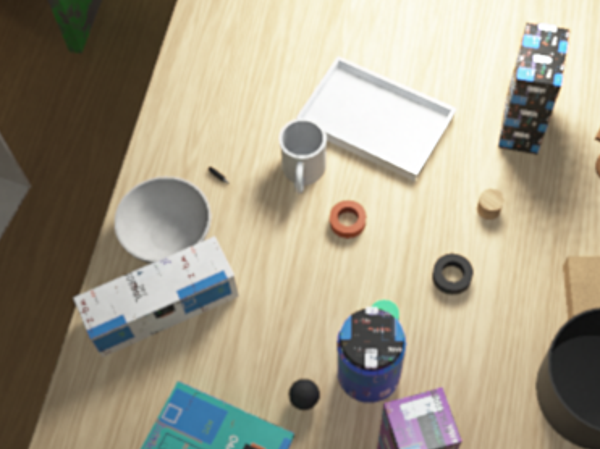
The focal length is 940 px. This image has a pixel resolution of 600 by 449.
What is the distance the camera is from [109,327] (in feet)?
4.069

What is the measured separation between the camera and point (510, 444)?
3.997ft

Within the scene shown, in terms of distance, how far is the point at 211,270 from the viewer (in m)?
1.273

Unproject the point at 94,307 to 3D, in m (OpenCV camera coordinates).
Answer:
(-0.276, 0.112, 1.254)

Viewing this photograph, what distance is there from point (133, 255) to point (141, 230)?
6.9cm

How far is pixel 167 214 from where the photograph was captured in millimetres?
1393

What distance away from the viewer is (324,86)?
1485mm

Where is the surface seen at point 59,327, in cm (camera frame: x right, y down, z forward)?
(-58.9, 25.1, 228.1)

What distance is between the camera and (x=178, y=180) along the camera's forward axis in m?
1.363

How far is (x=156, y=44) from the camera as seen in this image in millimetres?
2671

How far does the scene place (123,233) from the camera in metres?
1.349

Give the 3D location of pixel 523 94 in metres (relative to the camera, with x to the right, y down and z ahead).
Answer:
(0.309, -0.180, 1.303)

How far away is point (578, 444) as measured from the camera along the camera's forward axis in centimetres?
120.8
